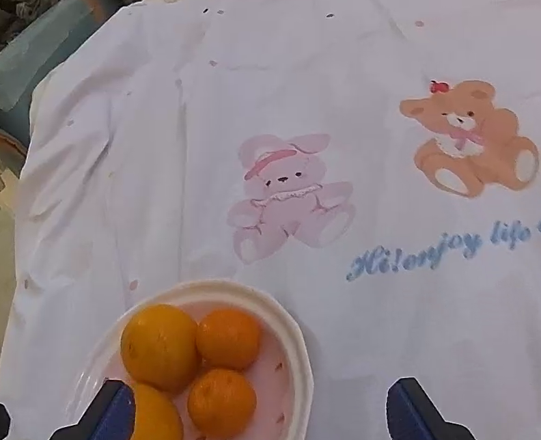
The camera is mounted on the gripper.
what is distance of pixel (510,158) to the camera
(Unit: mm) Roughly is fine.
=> Approx. 288 mm.
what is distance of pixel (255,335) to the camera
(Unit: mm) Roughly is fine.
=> Approx. 271 mm.
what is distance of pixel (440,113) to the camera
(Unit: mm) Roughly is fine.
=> Approx. 344 mm.
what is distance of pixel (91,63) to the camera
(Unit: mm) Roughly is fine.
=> Approx. 596 mm.
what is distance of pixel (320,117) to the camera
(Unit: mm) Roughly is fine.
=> Approx. 408 mm.
